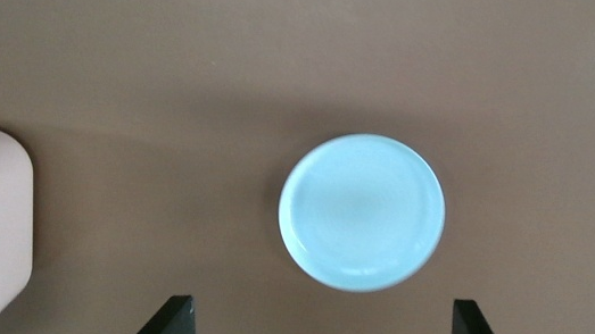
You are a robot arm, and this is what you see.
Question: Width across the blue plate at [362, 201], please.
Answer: around 187 mm

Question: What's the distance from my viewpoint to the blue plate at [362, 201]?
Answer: around 506 mm

